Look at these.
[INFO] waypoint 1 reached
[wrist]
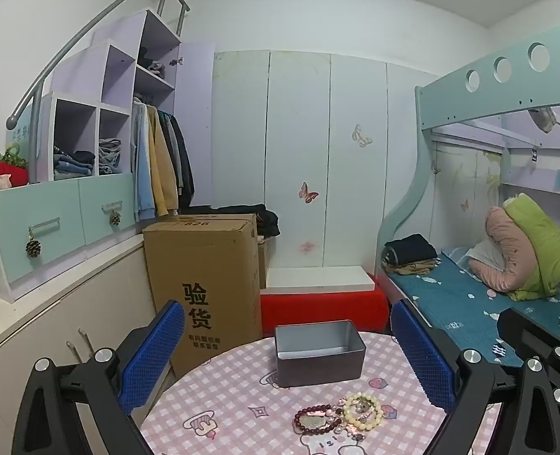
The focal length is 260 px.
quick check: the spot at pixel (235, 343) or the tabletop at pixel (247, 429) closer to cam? Pretty sure it's the tabletop at pixel (247, 429).
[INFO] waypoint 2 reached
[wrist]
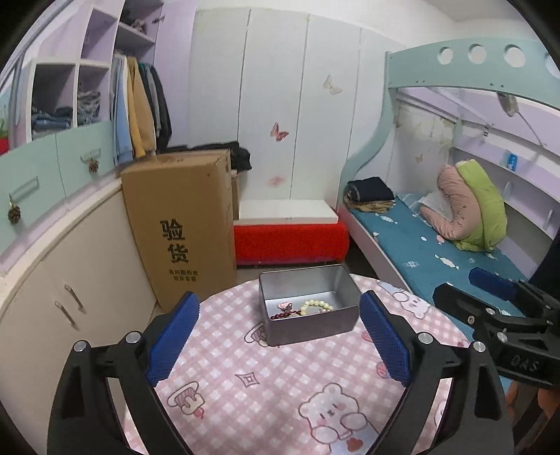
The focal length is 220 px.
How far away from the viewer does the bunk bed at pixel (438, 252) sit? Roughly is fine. Its depth is about 1034 millimeters.
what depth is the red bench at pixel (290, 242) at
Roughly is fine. I'd say 1398 millimeters.
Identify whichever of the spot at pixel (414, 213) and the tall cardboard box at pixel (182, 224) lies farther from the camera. It would be the spot at pixel (414, 213).
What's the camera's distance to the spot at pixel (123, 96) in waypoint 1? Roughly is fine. The depth is 957 millimeters.
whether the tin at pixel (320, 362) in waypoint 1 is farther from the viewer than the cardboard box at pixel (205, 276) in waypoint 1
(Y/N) N
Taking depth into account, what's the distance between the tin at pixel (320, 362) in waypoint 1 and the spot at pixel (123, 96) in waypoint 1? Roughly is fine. Estimated: 1317 millimeters.
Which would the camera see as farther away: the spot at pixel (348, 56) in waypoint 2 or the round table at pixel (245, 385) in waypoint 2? Probably the spot at pixel (348, 56) in waypoint 2.
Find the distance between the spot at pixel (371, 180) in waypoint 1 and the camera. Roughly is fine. The depth is 1627 millimeters.
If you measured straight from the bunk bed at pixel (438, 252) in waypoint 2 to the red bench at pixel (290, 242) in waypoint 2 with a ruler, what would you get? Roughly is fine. About 937 millimeters apart.
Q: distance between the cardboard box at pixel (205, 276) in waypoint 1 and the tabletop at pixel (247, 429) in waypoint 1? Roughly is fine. Approximately 759 millimeters.
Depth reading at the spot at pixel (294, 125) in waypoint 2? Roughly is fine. Maybe 1361 millimeters.
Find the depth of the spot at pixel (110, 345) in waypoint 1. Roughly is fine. Its depth is about 701 millimeters.
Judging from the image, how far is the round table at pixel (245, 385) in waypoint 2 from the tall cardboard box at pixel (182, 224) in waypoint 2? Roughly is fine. About 747 millimeters apart.
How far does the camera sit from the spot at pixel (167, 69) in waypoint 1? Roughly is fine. Approximately 1378 millimeters.
